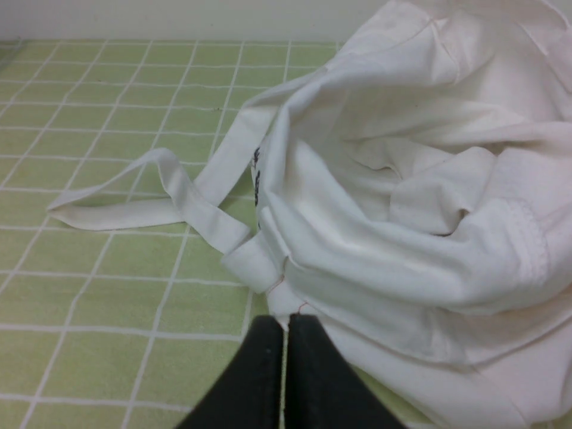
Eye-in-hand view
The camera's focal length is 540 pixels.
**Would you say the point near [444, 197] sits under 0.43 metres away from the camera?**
yes

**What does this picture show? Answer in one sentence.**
It shows a bunched-up white fabric item with a strap-like strip, lying on a green surface with a pale grid, with a dark gripper in the foreground.

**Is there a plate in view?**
No, there is no plate in view.

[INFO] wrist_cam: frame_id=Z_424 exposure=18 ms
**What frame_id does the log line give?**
Z_424

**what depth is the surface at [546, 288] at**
approx. 0.200 metres

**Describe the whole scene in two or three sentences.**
A crumpled white fabric item lies on a green surface marked with a grid of pale lines. A strip of the same white fabric extends to the left in a loose bend. Dark gripper parts are visible at the bottom edge.

